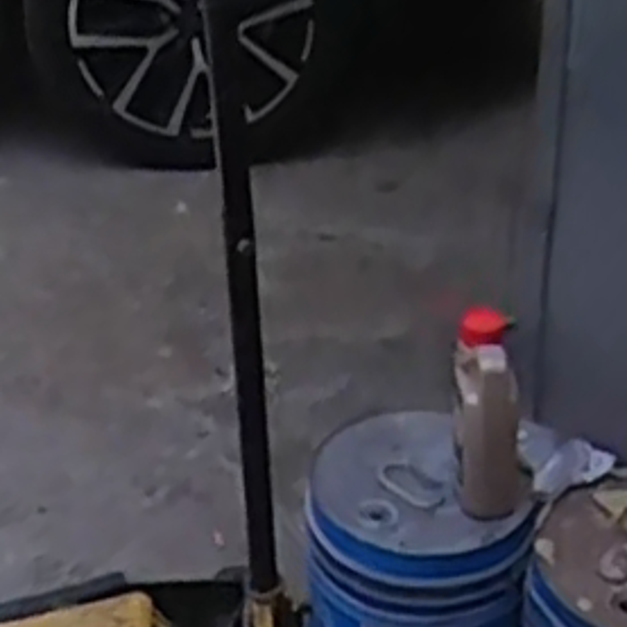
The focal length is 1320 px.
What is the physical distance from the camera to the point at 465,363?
5.023 ft

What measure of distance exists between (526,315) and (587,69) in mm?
388

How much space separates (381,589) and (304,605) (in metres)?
0.170

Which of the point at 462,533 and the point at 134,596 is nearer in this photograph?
the point at 462,533

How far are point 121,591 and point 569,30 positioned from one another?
96.7 centimetres

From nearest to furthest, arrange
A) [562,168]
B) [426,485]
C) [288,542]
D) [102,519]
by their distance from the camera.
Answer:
1. [562,168]
2. [426,485]
3. [288,542]
4. [102,519]

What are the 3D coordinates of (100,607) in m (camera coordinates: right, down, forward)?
(-0.284, 0.392, 1.770)

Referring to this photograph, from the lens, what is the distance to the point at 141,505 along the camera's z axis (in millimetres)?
2135

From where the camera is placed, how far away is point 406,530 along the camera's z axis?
152.9 cm

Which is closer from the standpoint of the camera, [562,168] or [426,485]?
[562,168]

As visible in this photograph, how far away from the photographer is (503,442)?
1.546 meters

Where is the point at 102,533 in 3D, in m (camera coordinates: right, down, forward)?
(-0.332, 0.346, 2.086)

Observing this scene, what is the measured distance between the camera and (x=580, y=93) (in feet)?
4.493

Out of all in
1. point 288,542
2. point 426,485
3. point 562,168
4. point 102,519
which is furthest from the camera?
point 102,519

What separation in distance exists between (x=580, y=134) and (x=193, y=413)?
1078mm

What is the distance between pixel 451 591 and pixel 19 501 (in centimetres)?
97.5

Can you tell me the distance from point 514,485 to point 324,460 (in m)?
0.241

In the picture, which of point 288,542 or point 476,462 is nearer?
point 476,462

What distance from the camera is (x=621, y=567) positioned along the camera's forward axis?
1.506 meters

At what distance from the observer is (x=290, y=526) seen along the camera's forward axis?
1924 millimetres

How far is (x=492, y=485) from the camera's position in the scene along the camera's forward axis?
1.576 metres

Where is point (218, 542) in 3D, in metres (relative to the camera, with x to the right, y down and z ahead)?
(-0.149, 0.357, 2.079)

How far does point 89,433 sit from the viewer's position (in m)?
2.329
